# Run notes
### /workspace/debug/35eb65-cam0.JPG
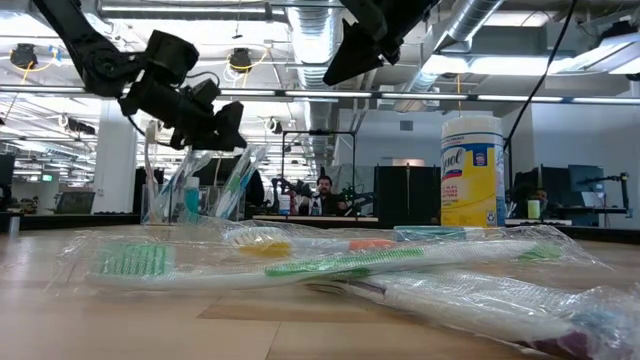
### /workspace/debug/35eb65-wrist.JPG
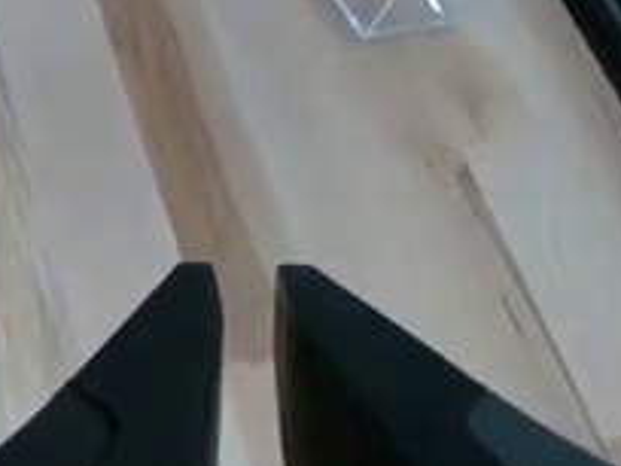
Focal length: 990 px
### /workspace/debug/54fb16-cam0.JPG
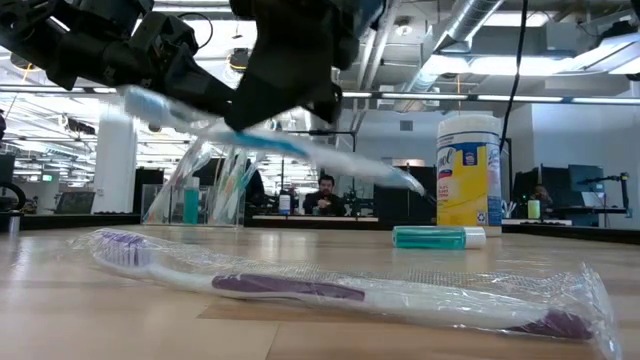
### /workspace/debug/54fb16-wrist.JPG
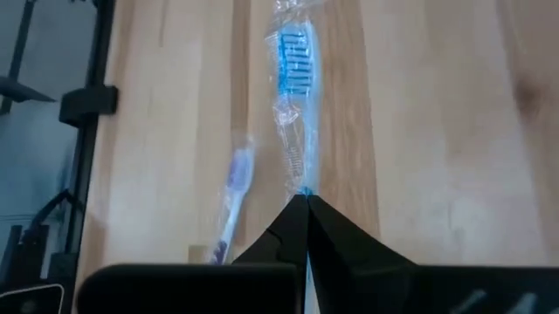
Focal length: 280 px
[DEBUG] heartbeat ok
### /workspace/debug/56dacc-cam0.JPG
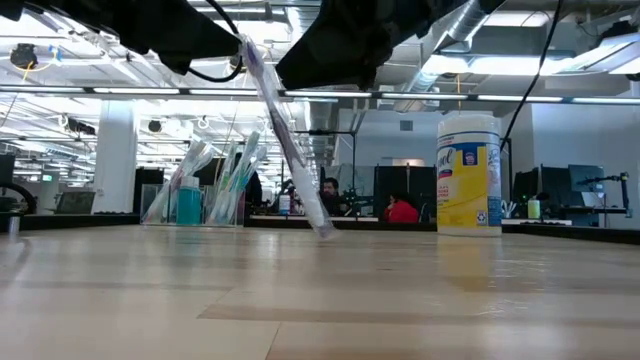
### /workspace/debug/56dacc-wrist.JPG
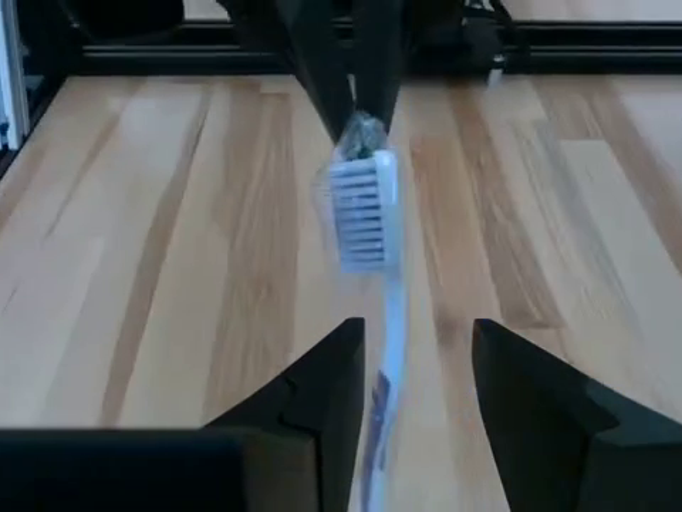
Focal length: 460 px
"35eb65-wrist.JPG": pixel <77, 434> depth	7 cm
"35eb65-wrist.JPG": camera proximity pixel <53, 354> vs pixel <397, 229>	pixel <53, 354>
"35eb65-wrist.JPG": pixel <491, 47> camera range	45 cm
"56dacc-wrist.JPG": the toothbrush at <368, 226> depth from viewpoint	10 cm
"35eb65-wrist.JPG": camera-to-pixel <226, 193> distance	36 cm
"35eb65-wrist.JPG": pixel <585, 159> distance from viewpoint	44 cm
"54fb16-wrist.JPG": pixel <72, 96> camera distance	25 cm
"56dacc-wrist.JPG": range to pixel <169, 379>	27 cm
